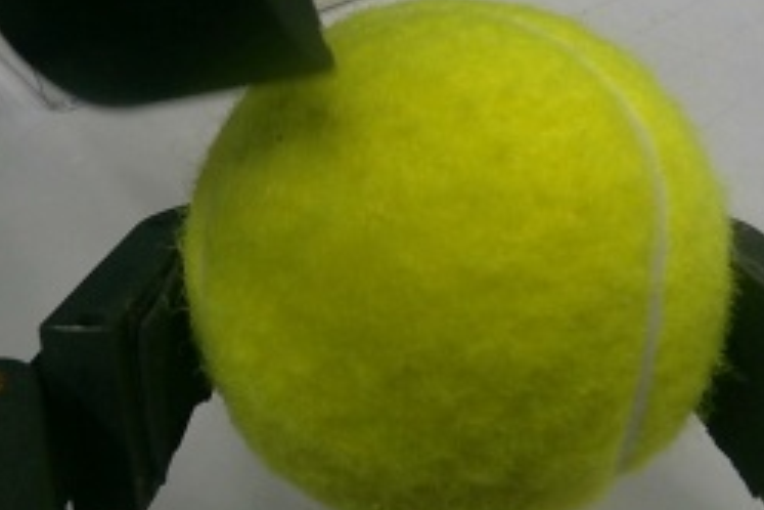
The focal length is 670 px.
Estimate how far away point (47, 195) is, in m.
0.21
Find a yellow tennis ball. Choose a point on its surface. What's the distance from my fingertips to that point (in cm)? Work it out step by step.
Where the fingertips would meet: pixel (435, 269), depth ≈ 11.2 cm
Yellow tennis ball: pixel (455, 262), depth ≈ 4.9 cm
Ahead = object depth − fingertip depth = 4.9 − 11.2 = -6.3 cm
Right of the fingertips ≈ -0.3 cm
Down from the fingertips ≈ -0.4 cm
Total distance = √(ahead² + right² + down²) = √((-6.3)² + (-0.3)² + (-0.4)²) = 6.3 cm
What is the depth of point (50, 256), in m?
0.19
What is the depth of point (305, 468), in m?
0.06
